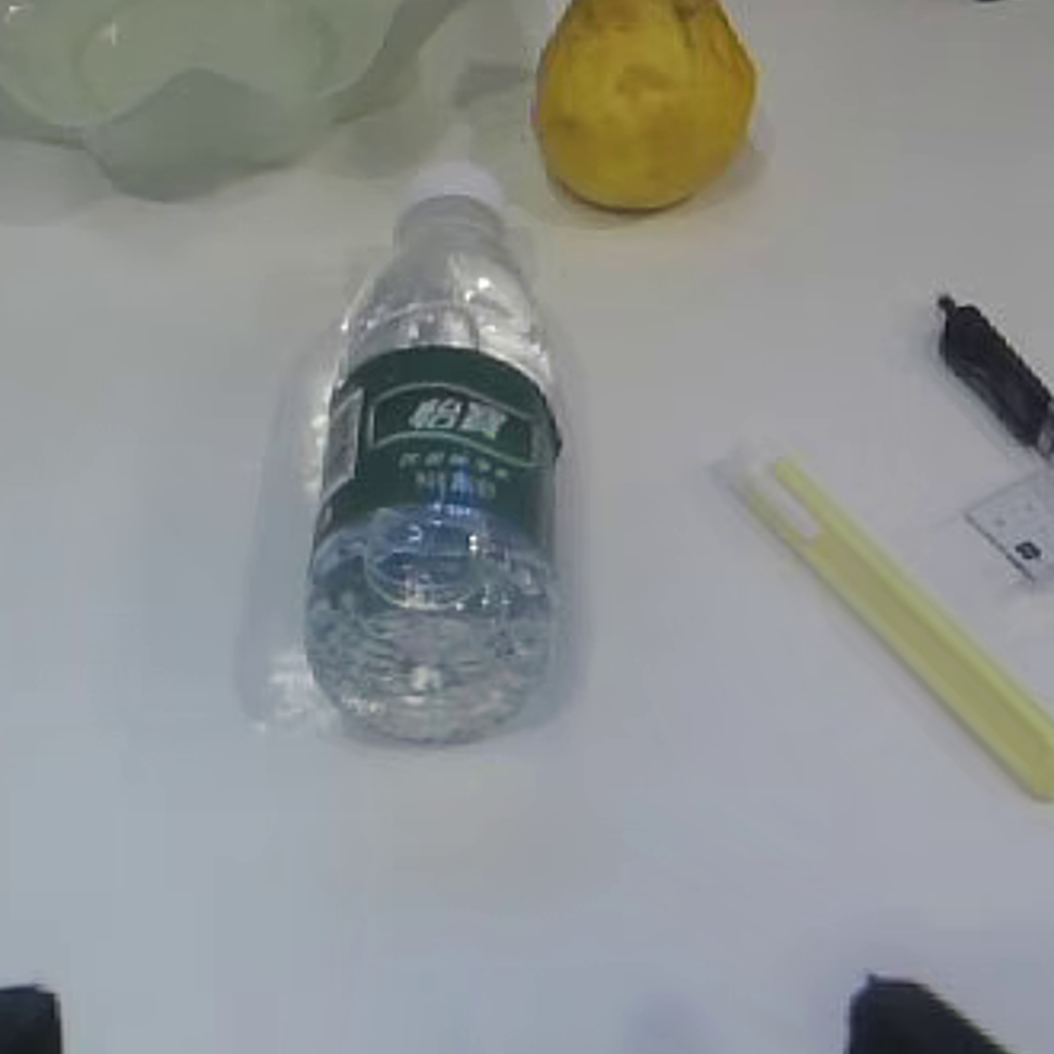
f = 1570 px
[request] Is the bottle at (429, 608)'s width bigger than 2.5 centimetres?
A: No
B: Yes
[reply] B
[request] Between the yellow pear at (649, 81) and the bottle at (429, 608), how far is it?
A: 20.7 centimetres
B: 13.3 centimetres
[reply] A
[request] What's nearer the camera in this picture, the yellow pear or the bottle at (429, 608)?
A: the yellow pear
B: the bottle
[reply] B
